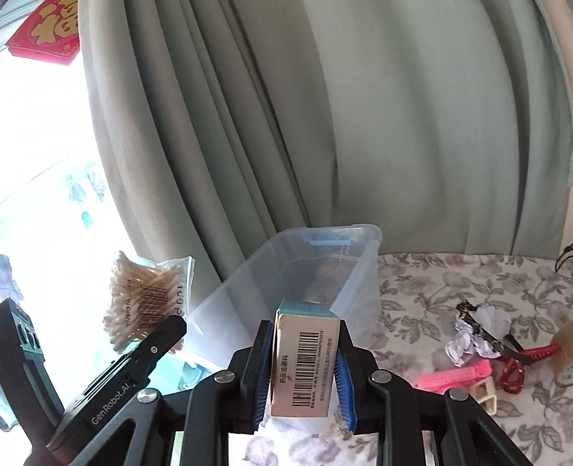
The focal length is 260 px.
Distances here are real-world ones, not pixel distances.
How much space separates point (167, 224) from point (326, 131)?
0.339 meters

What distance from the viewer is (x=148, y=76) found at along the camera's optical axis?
294 mm

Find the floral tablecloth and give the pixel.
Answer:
(463, 282)

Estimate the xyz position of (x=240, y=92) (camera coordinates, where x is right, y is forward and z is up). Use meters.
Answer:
(-0.094, 0.461, 0.284)

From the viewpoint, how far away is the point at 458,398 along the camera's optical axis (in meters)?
0.054

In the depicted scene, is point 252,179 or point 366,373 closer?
point 366,373

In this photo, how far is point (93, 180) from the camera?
1.017 metres

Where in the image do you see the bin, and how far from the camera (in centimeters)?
(361, 266), 30.3 centimeters

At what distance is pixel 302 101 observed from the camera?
1.518 feet

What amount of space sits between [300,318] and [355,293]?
7.56 inches

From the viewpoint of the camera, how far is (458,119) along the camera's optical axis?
13.06 inches

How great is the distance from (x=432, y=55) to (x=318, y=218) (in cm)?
43.0

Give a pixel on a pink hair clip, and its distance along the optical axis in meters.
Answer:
[455,379], 0.236 meters

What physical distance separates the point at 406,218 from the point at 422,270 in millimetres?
115

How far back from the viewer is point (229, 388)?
69mm

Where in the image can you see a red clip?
(518,367)

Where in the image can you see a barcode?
[304,367]

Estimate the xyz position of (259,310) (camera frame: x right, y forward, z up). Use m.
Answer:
(-0.047, 0.430, -0.131)

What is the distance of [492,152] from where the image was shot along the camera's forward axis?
30.4cm

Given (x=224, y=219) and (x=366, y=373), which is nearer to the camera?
(x=366, y=373)

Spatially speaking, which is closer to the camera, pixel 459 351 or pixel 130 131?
pixel 459 351

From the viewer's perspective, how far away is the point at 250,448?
10.47 inches
